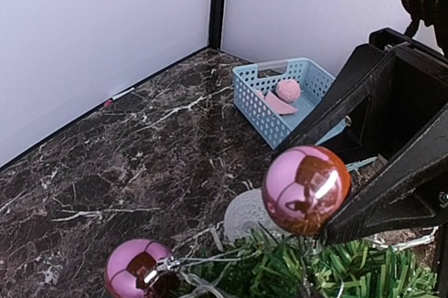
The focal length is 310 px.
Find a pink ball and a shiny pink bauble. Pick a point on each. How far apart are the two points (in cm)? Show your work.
Pink ball: pixel (288, 89), depth ~ 67.1 cm
Shiny pink bauble: pixel (306, 185), depth ~ 11.2 cm
Difference in the image plane ~ 20.7 cm
Depth difference = 67.1 - 11.2 = 55.9 cm
Straight-line distance = sqrt(difference in the image plane**2 + depth difference**2) = sqrt(20.7**2 + 55.9**2) = 59.6 cm
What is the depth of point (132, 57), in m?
0.718
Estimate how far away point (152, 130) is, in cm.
60.7
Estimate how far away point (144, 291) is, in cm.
16.4
